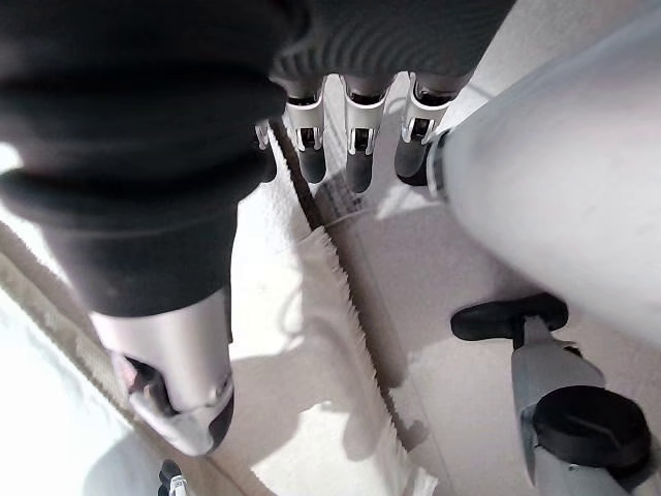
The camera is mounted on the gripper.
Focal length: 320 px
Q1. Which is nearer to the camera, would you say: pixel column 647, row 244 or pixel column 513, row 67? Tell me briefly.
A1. That would be pixel column 647, row 244.

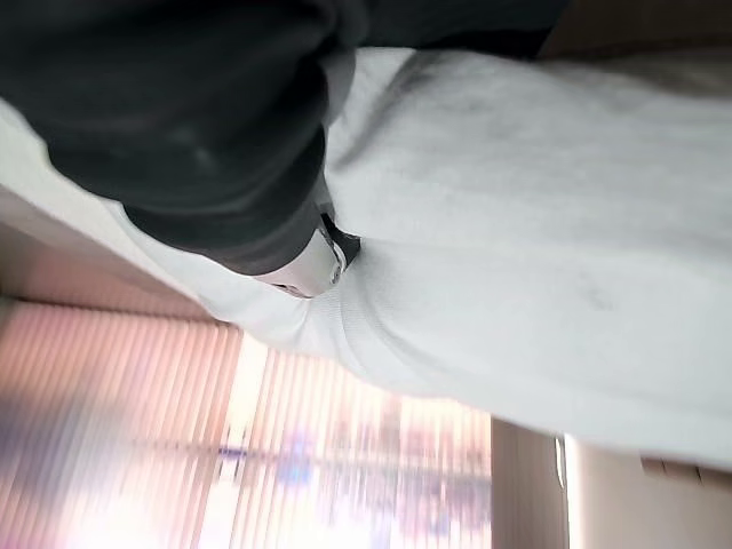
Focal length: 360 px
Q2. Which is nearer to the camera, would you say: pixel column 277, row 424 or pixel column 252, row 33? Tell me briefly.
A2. That would be pixel column 252, row 33.

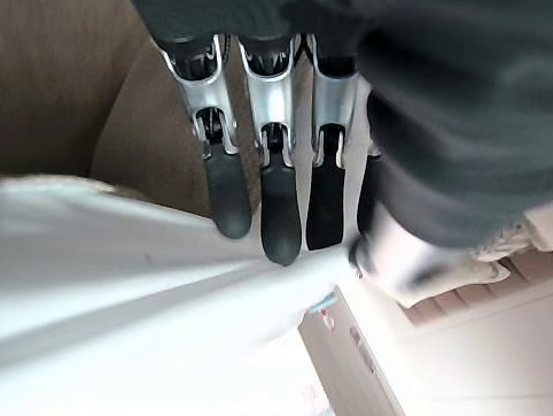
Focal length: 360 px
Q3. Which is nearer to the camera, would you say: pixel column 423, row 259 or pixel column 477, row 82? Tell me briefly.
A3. That would be pixel column 477, row 82.

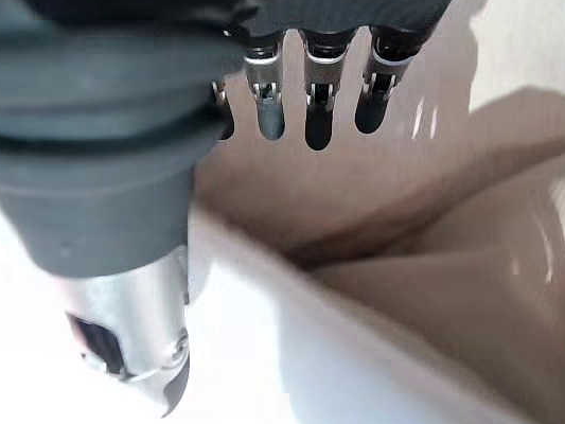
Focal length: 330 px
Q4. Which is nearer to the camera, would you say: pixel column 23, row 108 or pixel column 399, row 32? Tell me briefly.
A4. That would be pixel column 23, row 108.

